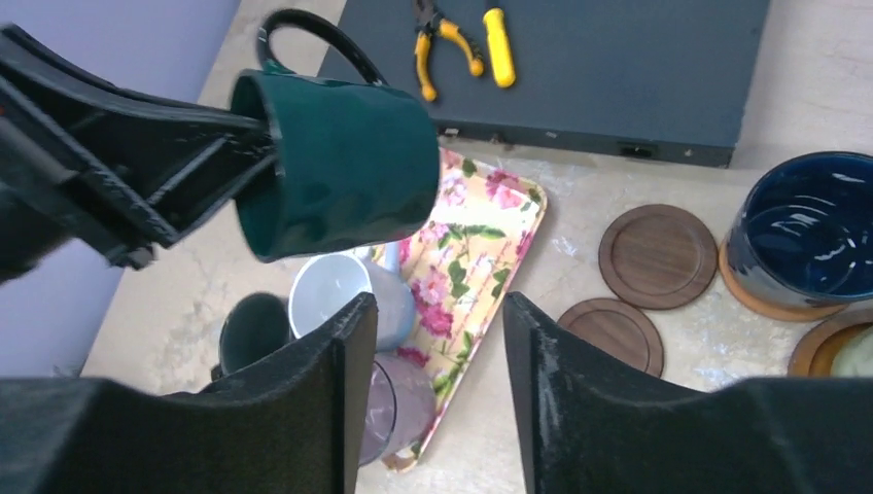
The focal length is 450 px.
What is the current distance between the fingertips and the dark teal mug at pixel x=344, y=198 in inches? 2.8 inches
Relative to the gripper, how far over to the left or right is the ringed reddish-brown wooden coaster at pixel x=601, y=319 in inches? right 5.2 inches
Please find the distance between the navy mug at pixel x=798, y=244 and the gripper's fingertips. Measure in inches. 12.6 inches
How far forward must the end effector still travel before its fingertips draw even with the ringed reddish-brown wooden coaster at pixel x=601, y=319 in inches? 4.3 inches
